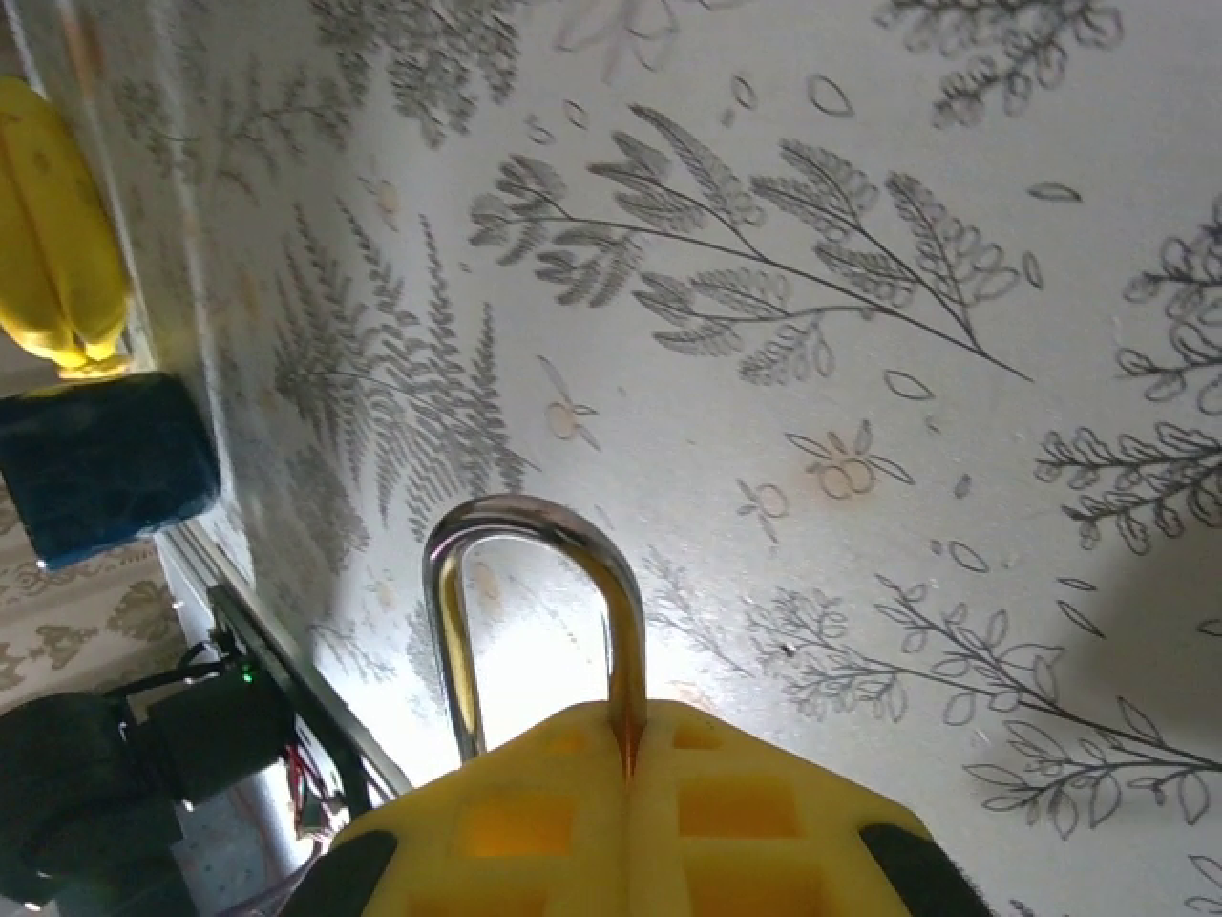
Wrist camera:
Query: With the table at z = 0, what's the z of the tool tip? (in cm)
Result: The tool tip's height over the table is 4.1 cm.
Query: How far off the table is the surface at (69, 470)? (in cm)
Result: Measured up from the table, the surface at (69, 470) is at 6.3 cm.
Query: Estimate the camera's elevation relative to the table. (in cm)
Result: The camera is 8.9 cm above the table.
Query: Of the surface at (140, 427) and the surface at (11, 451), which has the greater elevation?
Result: The one that's higher is the surface at (11, 451).
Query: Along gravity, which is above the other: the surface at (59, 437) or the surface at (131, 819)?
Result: Of the surface at (59, 437) and the surface at (131, 819), the surface at (131, 819) is higher.
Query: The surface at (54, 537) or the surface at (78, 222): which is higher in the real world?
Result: The one that's higher is the surface at (54, 537).
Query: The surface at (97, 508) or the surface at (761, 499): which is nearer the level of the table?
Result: The one that's lower is the surface at (761, 499).
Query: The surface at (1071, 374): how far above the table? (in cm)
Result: Relative to the table, the height of the surface at (1071, 374) is 0.0 cm.
